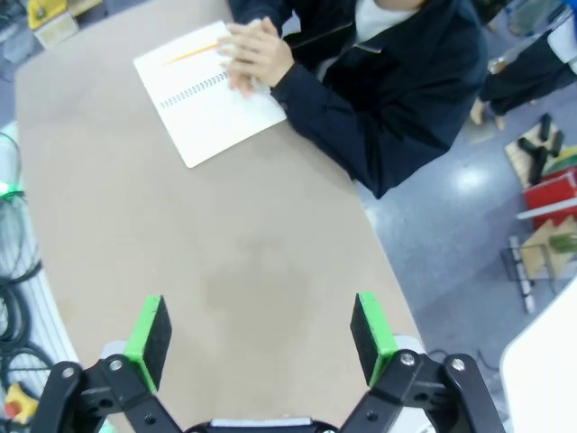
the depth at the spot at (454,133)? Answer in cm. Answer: Estimated at 48 cm.
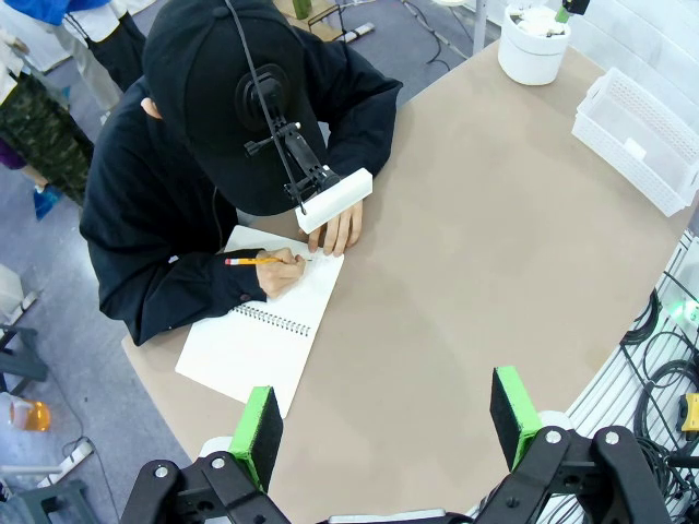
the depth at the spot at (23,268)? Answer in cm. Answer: Estimated at 181 cm.
